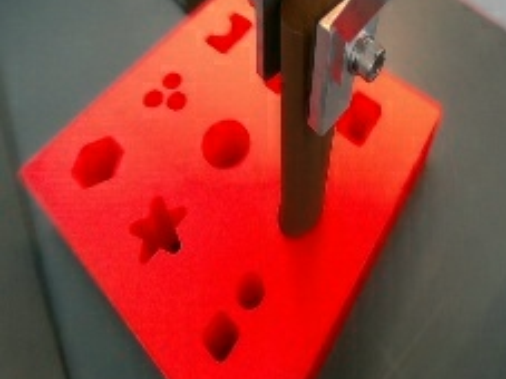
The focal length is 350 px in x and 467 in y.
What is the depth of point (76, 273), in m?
0.270
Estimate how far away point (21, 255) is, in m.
0.266
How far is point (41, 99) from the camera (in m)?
0.365
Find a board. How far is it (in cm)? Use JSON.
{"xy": [134, 295], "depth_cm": 20.9}
